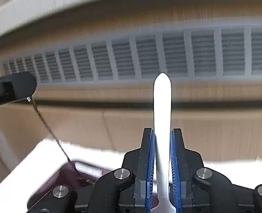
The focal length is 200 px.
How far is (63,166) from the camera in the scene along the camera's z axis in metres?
0.233

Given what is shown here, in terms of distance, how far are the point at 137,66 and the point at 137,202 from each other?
231mm

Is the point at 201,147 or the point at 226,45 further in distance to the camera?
the point at 201,147

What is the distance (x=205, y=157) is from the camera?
31.7 centimetres

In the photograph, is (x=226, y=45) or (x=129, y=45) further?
(x=129, y=45)

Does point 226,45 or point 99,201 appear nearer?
point 99,201

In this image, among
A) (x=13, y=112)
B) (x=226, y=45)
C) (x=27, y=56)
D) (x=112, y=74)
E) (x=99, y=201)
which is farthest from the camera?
(x=13, y=112)

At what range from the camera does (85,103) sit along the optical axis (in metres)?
0.380

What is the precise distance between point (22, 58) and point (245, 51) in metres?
0.417

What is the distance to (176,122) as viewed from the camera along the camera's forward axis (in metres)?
0.307

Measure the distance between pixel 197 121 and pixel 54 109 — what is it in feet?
0.973

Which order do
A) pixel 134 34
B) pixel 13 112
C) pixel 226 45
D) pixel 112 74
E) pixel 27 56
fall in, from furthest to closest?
pixel 13 112, pixel 27 56, pixel 112 74, pixel 134 34, pixel 226 45

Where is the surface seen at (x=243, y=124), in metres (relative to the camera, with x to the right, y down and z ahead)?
(0.163, 0.030, 0.261)

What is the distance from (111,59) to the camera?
0.294 metres

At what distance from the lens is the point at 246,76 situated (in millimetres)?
225

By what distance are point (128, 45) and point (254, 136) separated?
0.764 ft

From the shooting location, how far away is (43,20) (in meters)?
0.311

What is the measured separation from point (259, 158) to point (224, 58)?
0.607 feet

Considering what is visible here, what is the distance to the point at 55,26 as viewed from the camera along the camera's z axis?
305mm

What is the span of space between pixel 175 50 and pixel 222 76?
0.234 ft

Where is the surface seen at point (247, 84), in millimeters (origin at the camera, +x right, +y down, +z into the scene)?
(151, -26, 229)

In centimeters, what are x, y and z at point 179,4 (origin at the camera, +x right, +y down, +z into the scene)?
(5.7, -12.3, 21.6)

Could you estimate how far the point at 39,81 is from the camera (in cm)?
39.0
